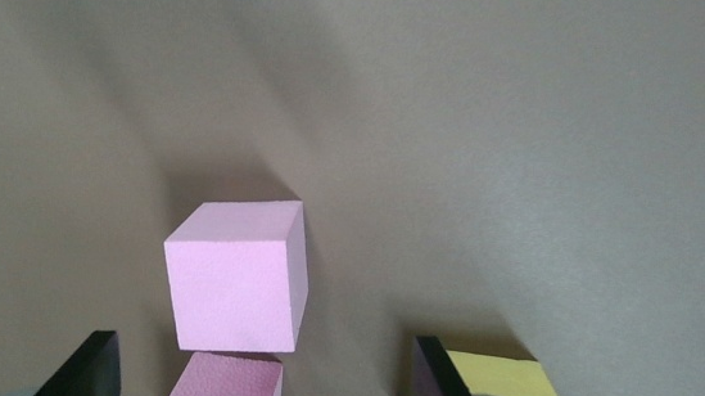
After rotating this photo by 180 degrees, is the yellow block at <518, 381> to the right or left of the pink block at <235, 256>?
left
As a diptych made by cutting this image in two, which panel shows the pink block at <235, 256>, right or left?
left
Viewing the camera frame through a mirror by mistake, on which side of the gripper would the yellow block at <518, 381> seem to be, right or left?
left
